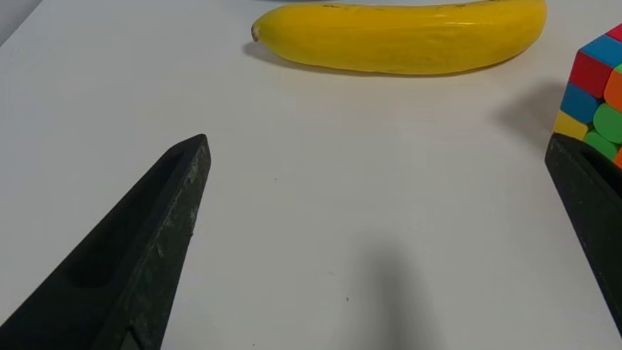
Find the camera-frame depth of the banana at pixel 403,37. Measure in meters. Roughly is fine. 0.26 m
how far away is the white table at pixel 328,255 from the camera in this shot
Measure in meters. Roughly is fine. 0.20 m
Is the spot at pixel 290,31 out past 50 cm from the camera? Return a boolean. false
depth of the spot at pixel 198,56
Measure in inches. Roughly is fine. 13 in
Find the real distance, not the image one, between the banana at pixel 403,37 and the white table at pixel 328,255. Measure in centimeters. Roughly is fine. 14 cm
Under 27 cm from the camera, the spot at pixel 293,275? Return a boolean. true
